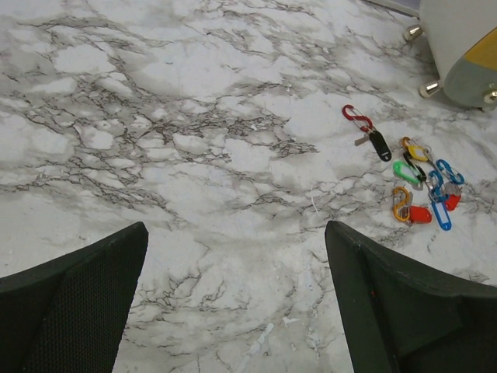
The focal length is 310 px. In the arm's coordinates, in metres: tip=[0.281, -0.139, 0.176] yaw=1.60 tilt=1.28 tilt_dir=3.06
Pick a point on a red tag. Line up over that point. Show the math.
Red tag: at (451, 203)
Where the gripper would land: (186, 271)
Error right in the image ≈ 0.380 m
Error up in the image ≈ 0.109 m
Image right, in the arm's axes = (cos(yaw), sin(yaw)) = (cos(1.60), sin(1.60)) = (-0.029, 1.000)
Image up, in the arm's axes = (-sin(yaw), cos(yaw)) = (-1.000, -0.029)
Move = error right × image right + error up × image up = 0.380 × (-0.029, 1.000) + 0.109 × (-1.000, -0.029) = (-0.120, 0.377) m
New position = tip + move = (0.281, -0.139) + (-0.120, 0.377) = (0.161, 0.238) m
Distance to move = √((-0.120)² + 0.377²) = 0.396 m
Lined up to begin with (within 0.02 m)? 0.396 ≥ 0.02, so no
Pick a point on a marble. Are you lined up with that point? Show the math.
Marble: at (185, 116)
Where the gripper would land: (186, 271)
Error right in the image ≈ -0.014 m
Error up in the image ≈ 0.171 m
Image right, in the arm's axes = (cos(yaw), sin(yaw)) = (cos(1.60), sin(1.60)) = (-0.029, 1.000)
Image up, in the arm's axes = (-sin(yaw), cos(yaw)) = (-1.000, -0.029)
Move = error right × image right + error up × image up = -0.014 × (-0.029, 1.000) + 0.171 × (-1.000, -0.029) = (-0.171, -0.019) m
New position = tip + move = (0.281, -0.139) + (-0.171, -0.019) = (0.110, -0.158) m
Distance to move = √((-0.171)² + (-0.019)²) = 0.172 m
Lined up (within 0.02 m)? 0.172 ≥ 0.02, so no
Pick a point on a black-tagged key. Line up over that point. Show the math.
Black-tagged key: at (384, 151)
Where the gripper would land: (186, 271)
Error right in the image ≈ 0.268 m
Error up in the image ≈ 0.176 m
Image right, in the arm's axes = (cos(yaw), sin(yaw)) = (cos(1.60), sin(1.60)) = (-0.029, 1.000)
Image up, in the arm's axes = (-sin(yaw), cos(yaw)) = (-1.000, -0.029)
Move = error right × image right + error up × image up = 0.268 × (-0.029, 1.000) + 0.176 × (-1.000, -0.029) = (-0.184, 0.263) m
New position = tip + move = (0.281, -0.139) + (-0.184, 0.263) = (0.097, 0.124) m
Distance to move = √((-0.184)² + 0.263²) = 0.321 m
Lined up to begin with (within 0.02 m)? 0.321 ≥ 0.02, so no
